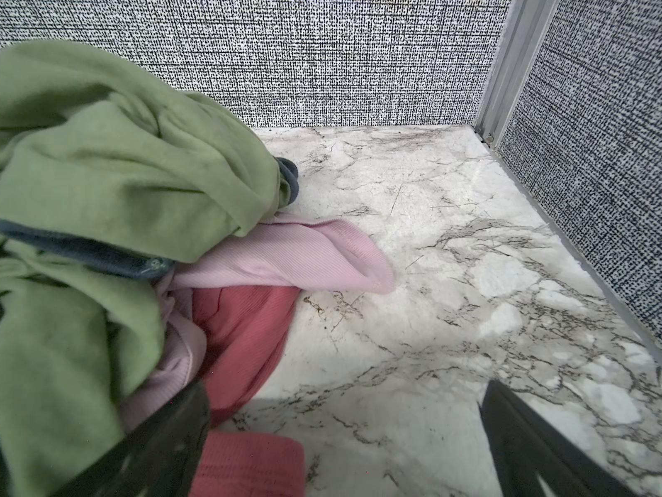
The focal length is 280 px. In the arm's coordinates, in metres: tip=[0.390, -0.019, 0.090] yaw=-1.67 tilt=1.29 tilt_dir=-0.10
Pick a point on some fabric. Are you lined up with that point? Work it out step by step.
Fabric: pixel (100, 257)
Going straight down, the gripper lands at: (342, 456)
Offset right in the picture ≈ -0.100 m
Offset up in the picture ≈ 0.044 m
Picture right, in the arm's axes = (cos(yaw), sin(yaw)) = (cos(-1.67), sin(-1.67)) = (-0.099, -0.995)
Picture up, in the arm's axes = (-sin(yaw), cos(yaw)) = (0.995, -0.099)
Move = offset right × picture right + offset up × picture up = -0.100 × (-0.099, -0.995) + 0.044 × (0.995, -0.099) = (0.054, 0.095) m
New position = tip + move = (0.390, -0.019) + (0.054, 0.095) = (0.444, 0.076) m
Length of the move = √(0.054² + 0.095²) = 0.109 m
Lined up (within 0.02 m)? 0.109 ≥ 0.02, so no
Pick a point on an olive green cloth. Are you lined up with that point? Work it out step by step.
Olive green cloth: pixel (98, 155)
Going straight down, the gripper lands at: (342, 456)
Offset right in the picture ≈ -0.088 m
Offset up in the picture ≈ 0.058 m
Picture right, in the arm's axes = (cos(yaw), sin(yaw)) = (cos(-1.67), sin(-1.67)) = (-0.099, -0.995)
Picture up, in the arm's axes = (-sin(yaw), cos(yaw)) = (0.995, -0.099)
Move = offset right × picture right + offset up × picture up = -0.088 × (-0.099, -0.995) + 0.058 × (0.995, -0.099) = (0.066, 0.082) m
New position = tip + move = (0.390, -0.019) + (0.066, 0.082) = (0.456, 0.063) m
Length of the move = √(0.066² + 0.082²) = 0.105 m
Lined up (within 0.02 m)? 0.105 ≥ 0.02, so no
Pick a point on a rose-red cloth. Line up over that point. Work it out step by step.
Rose-red cloth: pixel (244, 326)
Going straight down, the gripper lands at: (342, 456)
Offset right in the picture ≈ -0.061 m
Offset up in the picture ≈ 0.057 m
Picture right, in the arm's axes = (cos(yaw), sin(yaw)) = (cos(-1.67), sin(-1.67)) = (-0.099, -0.995)
Picture up, in the arm's axes = (-sin(yaw), cos(yaw)) = (0.995, -0.099)
Move = offset right × picture right + offset up × picture up = -0.061 × (-0.099, -0.995) + 0.057 × (0.995, -0.099) = (0.063, 0.055) m
New position = tip + move = (0.390, -0.019) + (0.063, 0.055) = (0.453, 0.036) m
Length of the move = √(0.063² + 0.055²) = 0.084 m
Already lined up (within 0.02 m)? 0.084 ≥ 0.02, so no
